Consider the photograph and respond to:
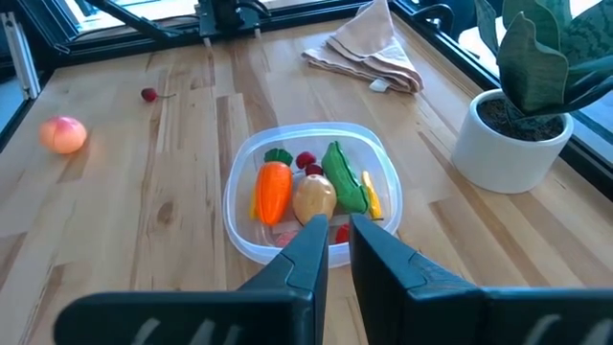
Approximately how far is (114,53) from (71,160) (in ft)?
1.107

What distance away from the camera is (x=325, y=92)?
532 mm

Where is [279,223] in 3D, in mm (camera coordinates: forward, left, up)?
(348, 34, -55)

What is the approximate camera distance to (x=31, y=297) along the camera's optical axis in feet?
1.007

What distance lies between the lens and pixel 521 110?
0.305m

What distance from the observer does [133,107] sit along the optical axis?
0.532 metres

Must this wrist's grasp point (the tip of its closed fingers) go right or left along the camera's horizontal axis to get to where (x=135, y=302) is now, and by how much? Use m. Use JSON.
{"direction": "left", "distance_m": 0.030}

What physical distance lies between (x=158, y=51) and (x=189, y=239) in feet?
1.711

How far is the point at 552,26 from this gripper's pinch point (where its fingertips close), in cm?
24.3

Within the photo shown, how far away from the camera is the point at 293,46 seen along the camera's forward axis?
65.9 centimetres

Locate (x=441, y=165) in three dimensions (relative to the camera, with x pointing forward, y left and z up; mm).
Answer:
(398, -168, 12)

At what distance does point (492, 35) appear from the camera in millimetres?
277

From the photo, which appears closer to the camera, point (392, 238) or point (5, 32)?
point (392, 238)

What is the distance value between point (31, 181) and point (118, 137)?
122 mm

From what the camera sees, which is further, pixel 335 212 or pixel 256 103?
pixel 256 103

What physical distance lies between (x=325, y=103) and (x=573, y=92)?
0.318m

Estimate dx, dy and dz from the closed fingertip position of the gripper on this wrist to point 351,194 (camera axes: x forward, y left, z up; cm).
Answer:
(22.3, -3.5, -0.2)

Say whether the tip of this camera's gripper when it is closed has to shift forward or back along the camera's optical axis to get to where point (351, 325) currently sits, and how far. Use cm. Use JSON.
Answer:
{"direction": "forward", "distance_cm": 16.2}

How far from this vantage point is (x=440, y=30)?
2.094 feet

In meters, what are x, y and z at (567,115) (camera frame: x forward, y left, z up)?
(0.322, -0.270, 0.062)

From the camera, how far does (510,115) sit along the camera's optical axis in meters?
0.328

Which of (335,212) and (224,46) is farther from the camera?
(224,46)

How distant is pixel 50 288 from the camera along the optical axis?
312mm

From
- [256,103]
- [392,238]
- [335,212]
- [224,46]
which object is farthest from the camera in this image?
[224,46]

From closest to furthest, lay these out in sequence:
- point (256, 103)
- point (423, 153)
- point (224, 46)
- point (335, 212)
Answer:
point (335, 212), point (423, 153), point (256, 103), point (224, 46)

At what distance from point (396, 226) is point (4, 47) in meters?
0.838

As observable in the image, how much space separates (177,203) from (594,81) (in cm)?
43.3
